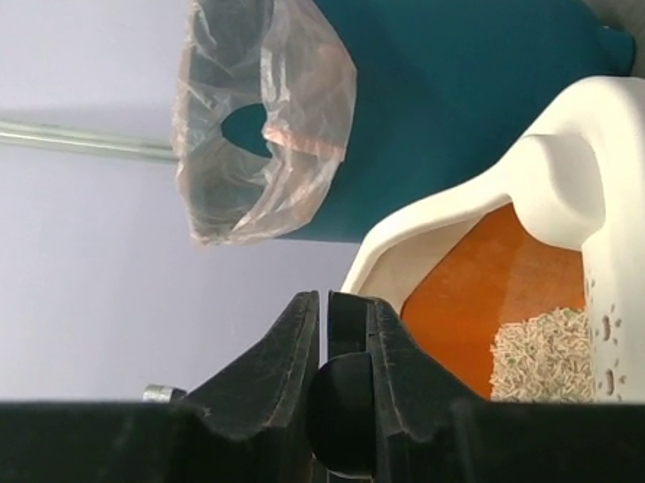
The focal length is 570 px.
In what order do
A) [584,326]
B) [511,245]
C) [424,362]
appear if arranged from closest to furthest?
[424,362] < [511,245] < [584,326]

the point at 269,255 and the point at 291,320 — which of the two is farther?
the point at 269,255

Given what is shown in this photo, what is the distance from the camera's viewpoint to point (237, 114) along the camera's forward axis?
0.311 metres

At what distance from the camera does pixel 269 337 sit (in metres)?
0.112

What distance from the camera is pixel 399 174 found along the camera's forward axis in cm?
34.3

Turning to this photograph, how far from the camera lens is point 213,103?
310mm

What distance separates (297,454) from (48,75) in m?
0.926

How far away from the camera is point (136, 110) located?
0.924 metres

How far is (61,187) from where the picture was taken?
3.153ft

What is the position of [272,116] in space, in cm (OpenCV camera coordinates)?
(-2.6, -6.6, 30.3)

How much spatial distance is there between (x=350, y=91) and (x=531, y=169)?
141mm

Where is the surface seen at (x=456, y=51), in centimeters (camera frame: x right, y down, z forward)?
(8.0, -11.3, 33.4)

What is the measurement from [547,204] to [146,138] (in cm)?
90.5

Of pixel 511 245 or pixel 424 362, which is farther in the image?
pixel 511 245

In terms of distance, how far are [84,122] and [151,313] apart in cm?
34.5

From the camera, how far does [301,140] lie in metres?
0.302

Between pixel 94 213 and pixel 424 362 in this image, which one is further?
pixel 94 213

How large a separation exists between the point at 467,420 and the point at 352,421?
68 mm

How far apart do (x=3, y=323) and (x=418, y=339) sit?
66.8 cm

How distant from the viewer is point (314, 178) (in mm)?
313

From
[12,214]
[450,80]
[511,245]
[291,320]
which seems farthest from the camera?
[12,214]

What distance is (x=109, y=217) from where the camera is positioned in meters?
0.949

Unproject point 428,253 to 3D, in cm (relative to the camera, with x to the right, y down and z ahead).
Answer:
(6.3, 0.7, 33.0)
